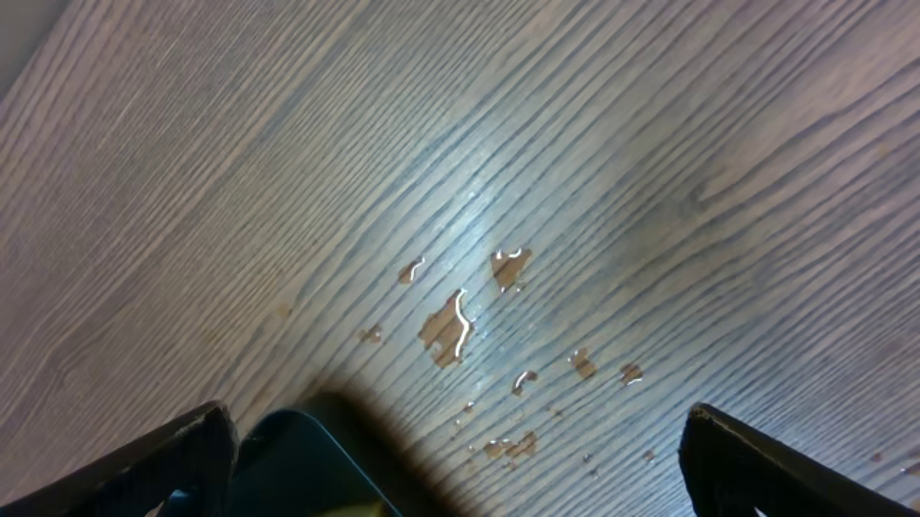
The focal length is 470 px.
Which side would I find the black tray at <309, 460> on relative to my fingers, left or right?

Left, no doubt.

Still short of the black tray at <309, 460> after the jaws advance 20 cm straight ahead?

No.

